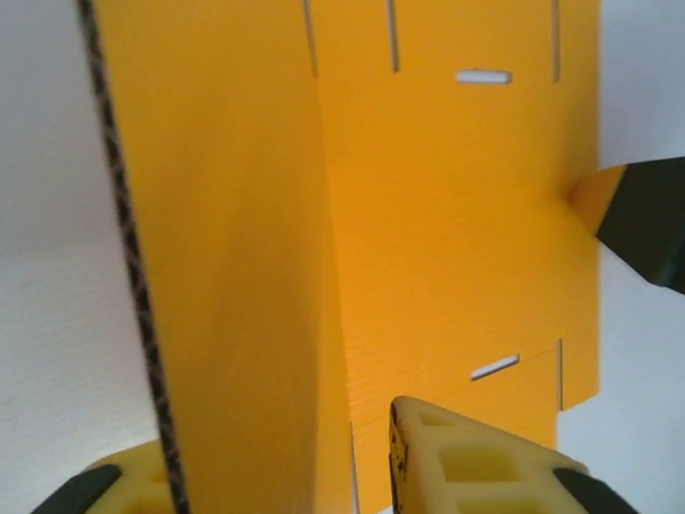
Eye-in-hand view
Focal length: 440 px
camera to the surface at [494, 381] distance pls
Roughly is fine. Spell it out.
Answer: twenty-four centimetres
Verify: the surface at [35, 166] has smaller depth from the camera than the surface at [491, 391]. Yes or no?
Answer: yes
Is the surface at [396, 83] more than 40 centimetres from where the picture was taken? Yes or no?
Answer: no
